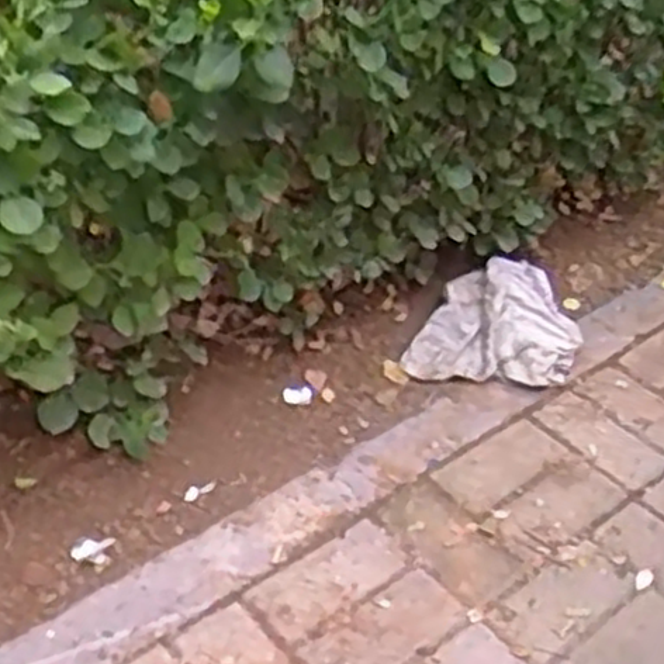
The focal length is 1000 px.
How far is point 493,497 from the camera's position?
1.320 meters

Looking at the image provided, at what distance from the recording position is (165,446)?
1.377 meters

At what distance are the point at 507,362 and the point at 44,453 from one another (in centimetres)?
67.7

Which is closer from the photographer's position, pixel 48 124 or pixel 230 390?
pixel 48 124

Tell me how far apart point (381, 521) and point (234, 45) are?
1.987 feet

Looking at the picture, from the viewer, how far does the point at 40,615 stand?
1.168m

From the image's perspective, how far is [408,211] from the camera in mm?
1507

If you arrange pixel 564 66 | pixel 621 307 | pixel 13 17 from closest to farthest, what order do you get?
pixel 13 17, pixel 564 66, pixel 621 307

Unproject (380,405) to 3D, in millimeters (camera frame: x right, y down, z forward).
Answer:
(72, 110, 1480)

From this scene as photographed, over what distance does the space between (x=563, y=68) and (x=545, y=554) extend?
707 millimetres

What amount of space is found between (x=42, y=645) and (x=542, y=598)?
58.4 cm

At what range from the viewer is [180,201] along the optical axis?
1.227 metres

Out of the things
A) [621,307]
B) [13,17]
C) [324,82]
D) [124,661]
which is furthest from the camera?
[621,307]

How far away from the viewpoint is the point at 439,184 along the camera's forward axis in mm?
1455

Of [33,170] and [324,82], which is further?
[324,82]

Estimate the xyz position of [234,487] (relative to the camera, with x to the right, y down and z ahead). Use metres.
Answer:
(-0.131, 0.208, 1.339)

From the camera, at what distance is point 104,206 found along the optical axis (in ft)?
3.561

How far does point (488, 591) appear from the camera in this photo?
1.198 metres

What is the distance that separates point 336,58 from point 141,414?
1.685 ft

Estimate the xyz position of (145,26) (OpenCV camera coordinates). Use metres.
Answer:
(-0.188, -0.309, 1.055)

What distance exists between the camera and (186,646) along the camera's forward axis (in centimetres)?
112.1

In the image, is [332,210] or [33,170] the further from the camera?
[332,210]

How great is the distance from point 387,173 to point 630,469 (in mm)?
537
